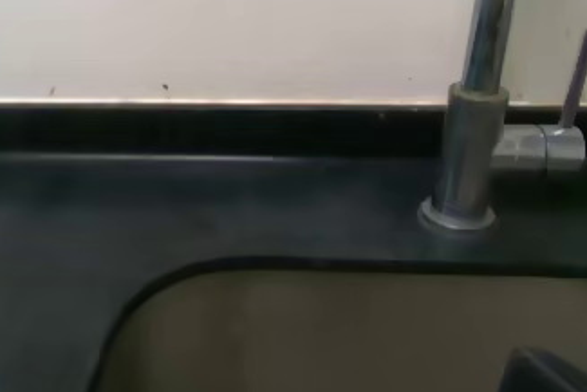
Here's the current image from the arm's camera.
After a 10cm push forward along its pointing axis, is the end effector still shy of the thin side lever at pixel x=580, y=78?
Yes
Along the approach direction, how far must the gripper still advance to reach the tall chrome tap at pixel x=486, y=42? Use a full sentence.
The approach depth from the fingertips to the tall chrome tap at pixel x=486, y=42 is about 28.1cm.
Would you say the tall chrome tap at pixel x=486, y=42 is left or right of the gripper? Use a full sentence.
Measured against the claw, the tall chrome tap at pixel x=486, y=42 lies right.
Looking at the image, is the thin side lever at pixel x=580, y=78 situated on the gripper's left or right? Use a full sentence.
Aligning the TCP with the thin side lever at pixel x=580, y=78 requires a shift to the right.
